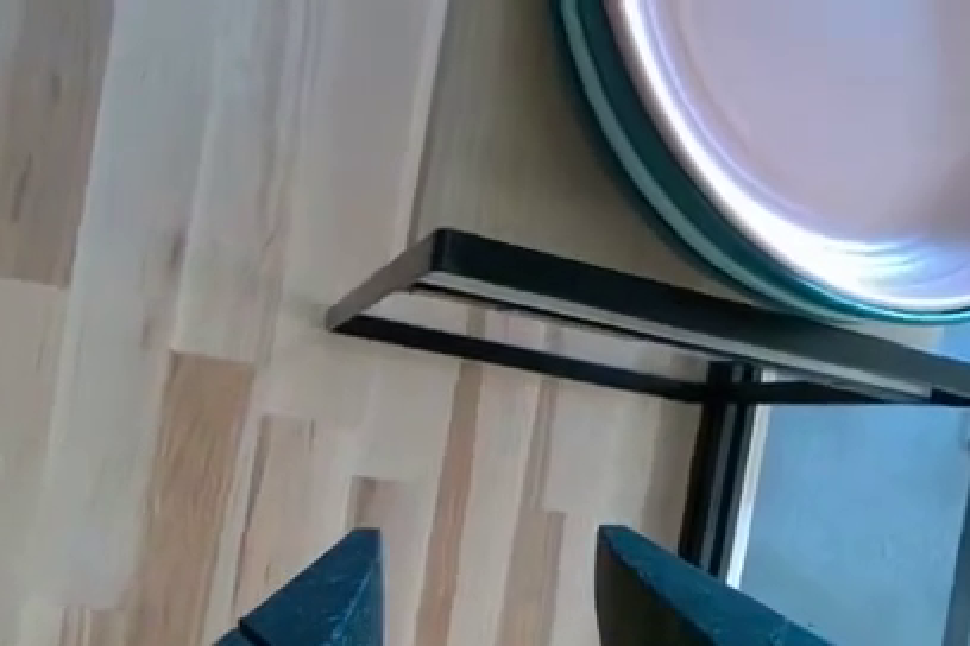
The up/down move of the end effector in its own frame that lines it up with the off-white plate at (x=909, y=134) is 5.8 centimetres up.
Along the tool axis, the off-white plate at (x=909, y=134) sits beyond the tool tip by 14.3 centimetres.
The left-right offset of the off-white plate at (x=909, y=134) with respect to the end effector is 13.1 centimetres right.
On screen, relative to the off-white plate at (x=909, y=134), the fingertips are lower.
